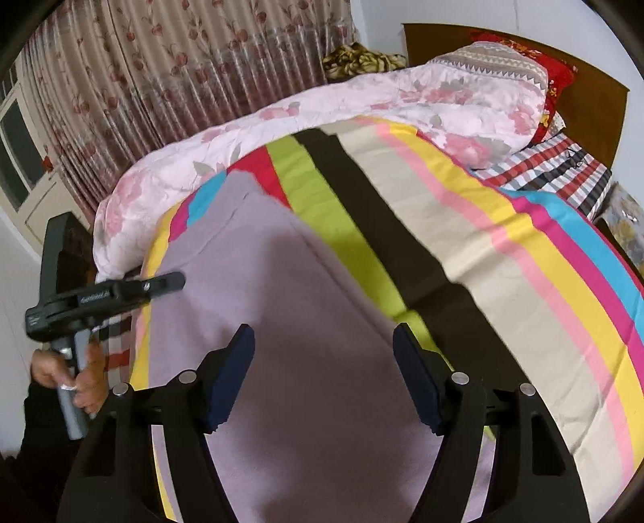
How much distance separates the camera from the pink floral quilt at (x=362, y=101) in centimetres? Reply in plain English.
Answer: From the viewpoint of this photo, the pink floral quilt at (x=362, y=101) is 76.6 cm away.
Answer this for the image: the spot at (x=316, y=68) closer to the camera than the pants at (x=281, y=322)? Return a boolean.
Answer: False
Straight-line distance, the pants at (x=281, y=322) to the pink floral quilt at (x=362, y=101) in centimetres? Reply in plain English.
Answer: The Euclidean distance from the pants at (x=281, y=322) to the pink floral quilt at (x=362, y=101) measures 90.7 cm.
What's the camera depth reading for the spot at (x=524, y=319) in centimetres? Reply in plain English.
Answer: The camera sees the spot at (x=524, y=319) at a depth of 13.5 cm.
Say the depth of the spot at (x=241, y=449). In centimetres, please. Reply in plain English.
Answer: Judging by eye, the spot at (x=241, y=449) is 10.8 cm from the camera.
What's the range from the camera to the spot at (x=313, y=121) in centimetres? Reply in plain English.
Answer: The scene depth at the spot at (x=313, y=121) is 52.2 cm.
